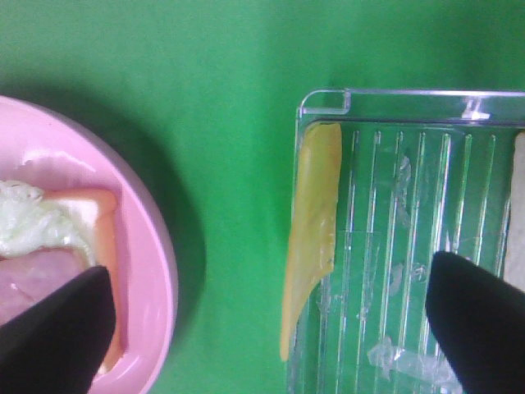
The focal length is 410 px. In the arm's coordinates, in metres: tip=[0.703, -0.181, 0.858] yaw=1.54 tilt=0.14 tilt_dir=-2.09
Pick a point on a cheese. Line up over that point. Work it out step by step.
Cheese: at (312, 222)
Spot straight below the gripper: (283, 178)
Gap right in the picture ≈ 0.016 m
Gap up in the picture ≈ -0.007 m
Picture right, in the arm's axes = (cos(yaw), sin(yaw)) = (cos(1.54), sin(1.54)) = (0.031, 1.000)
Picture up, in the arm's axes = (-sin(yaw), cos(yaw)) = (-1.000, 0.031)
Move = gap right × picture right + gap up × picture up = 0.016 × (0.031, 1.000) + (-0.007) × (-1.000, 0.031) = (0.007, 0.016) m
Goal = tip + move = (0.703, -0.181) + (0.007, 0.016) = (0.710, -0.165) m
Length of the move = √(0.007² + 0.016²) = 0.017 m
Already lined up (within 0.02 m)? 0.017 < 0.02, so yes
